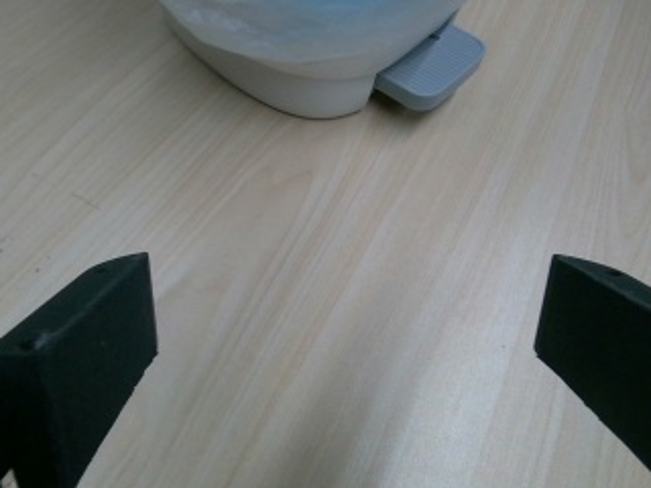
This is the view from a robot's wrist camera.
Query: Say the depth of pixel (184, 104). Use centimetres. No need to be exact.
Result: about 26 cm
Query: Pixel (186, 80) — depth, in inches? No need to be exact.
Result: about 11 in
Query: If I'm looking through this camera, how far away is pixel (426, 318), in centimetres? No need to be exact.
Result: about 21 cm
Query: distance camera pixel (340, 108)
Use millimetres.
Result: about 253 mm
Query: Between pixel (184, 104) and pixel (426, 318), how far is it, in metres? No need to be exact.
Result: about 0.18 m
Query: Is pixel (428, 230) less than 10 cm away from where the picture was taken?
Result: no
